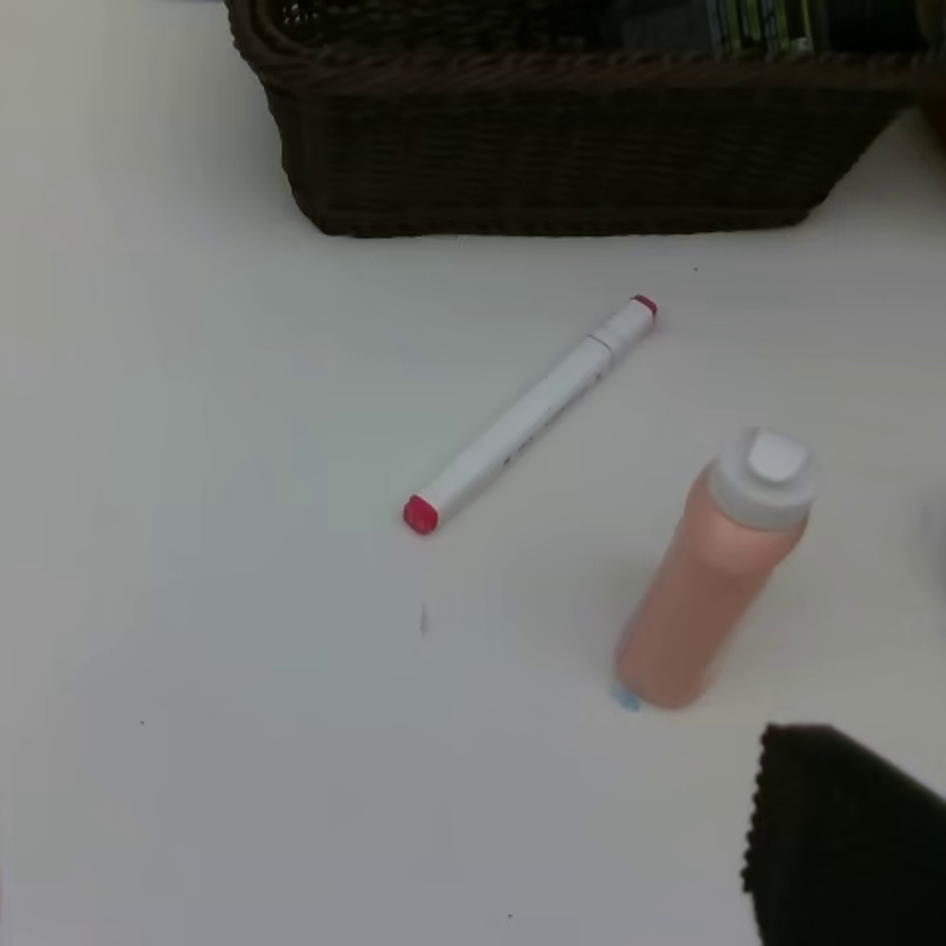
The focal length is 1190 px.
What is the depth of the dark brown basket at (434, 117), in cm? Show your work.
Physical size ≈ 24.8 cm
Edge pixels: (276, 118), (889, 118)
Size in pixels = 889 - 276 = 613 px
Depth = focal length × physical size / size in pixels = 1190 × 24.8 / 613 = 48.1 cm
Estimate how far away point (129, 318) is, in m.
0.520
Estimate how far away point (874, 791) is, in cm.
10.2
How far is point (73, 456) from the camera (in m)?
0.475
